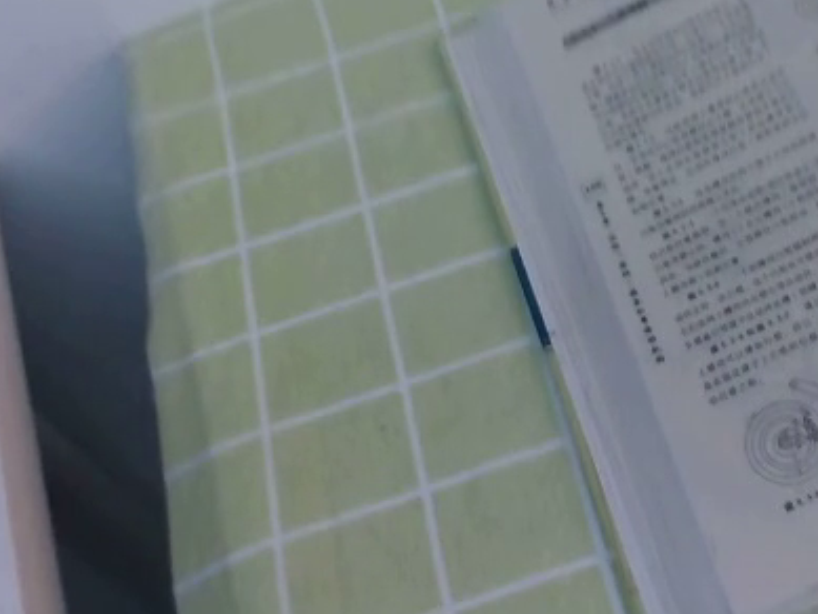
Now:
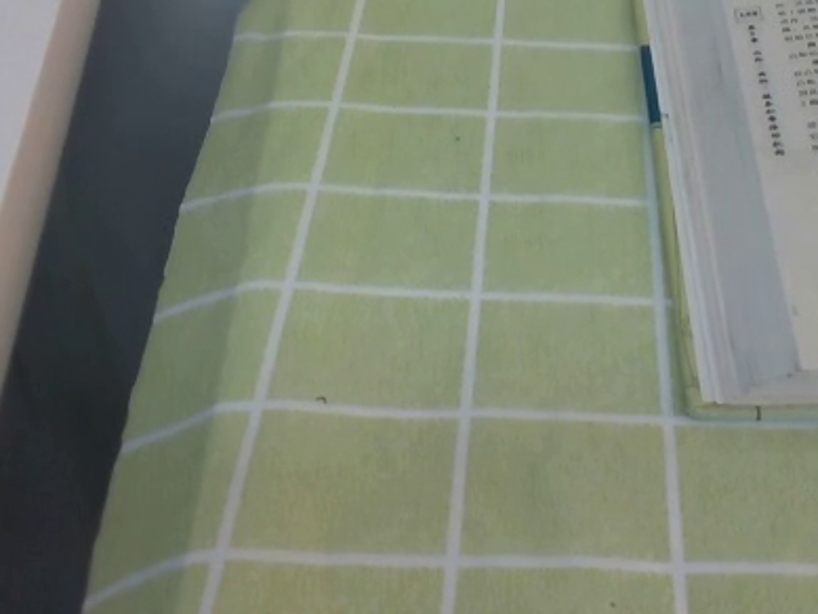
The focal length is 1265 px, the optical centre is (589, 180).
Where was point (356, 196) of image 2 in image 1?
[317, 533]
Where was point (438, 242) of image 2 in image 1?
[401, 560]
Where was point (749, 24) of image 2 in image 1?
[597, 200]
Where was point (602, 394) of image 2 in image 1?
out of view
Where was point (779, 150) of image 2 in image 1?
[658, 356]
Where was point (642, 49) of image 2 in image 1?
[511, 252]
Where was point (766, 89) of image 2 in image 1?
[630, 283]
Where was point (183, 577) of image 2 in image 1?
out of view
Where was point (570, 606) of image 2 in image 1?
out of view
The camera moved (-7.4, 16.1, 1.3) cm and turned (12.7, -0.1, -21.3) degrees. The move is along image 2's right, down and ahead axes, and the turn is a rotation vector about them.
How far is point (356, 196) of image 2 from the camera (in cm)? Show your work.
In image 1: (317, 533)
Lens distortion: small
With the camera's turn undone = (317, 533) rotated by (-12.7, 0.1, 21.3) degrees = (124, 715)
Shift in y = 715 − 196 = 519 px
Pixels from centre = 715 − 180 = 535 px
Depth = (focal length × move down − pixels from centre × move ahead) ÷ shift = (1265 × 16.1 − 535 × 1.3) ÷ 519 = (20366.5 − 695.5) ÷ 519 = 19671 ÷ 519 = 37.9 cm
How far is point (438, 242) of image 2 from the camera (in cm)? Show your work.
In image 1: (401, 560)
Lens distortion: small
With the camera's turn undone = (401, 560) rotated by (-12.7, 0.1, 21.3) degrees = (195, 779)
Shift in y = 779 − 242 = 537 px
Pixels from centre = 779 − 180 = 599 px
Depth = (focal length × move down − pixels from centre × move ahead) ÷ shift = (1265 × 16.1 − 599 × 1.3) ÷ 537 = (20366.5 − 778.7) ÷ 537 = 19587.8 ÷ 537 = 36.5 cm
